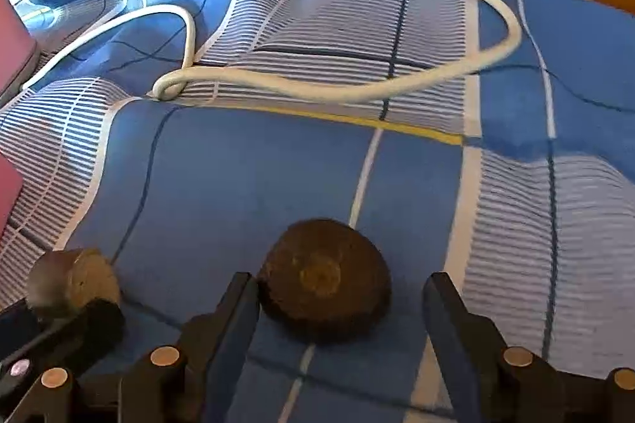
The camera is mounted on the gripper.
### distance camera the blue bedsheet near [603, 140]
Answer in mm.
146

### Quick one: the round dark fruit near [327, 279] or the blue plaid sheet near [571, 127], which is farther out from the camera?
blue plaid sheet

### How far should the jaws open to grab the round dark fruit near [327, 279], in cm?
3.9

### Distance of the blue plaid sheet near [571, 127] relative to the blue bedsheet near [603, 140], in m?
0.018

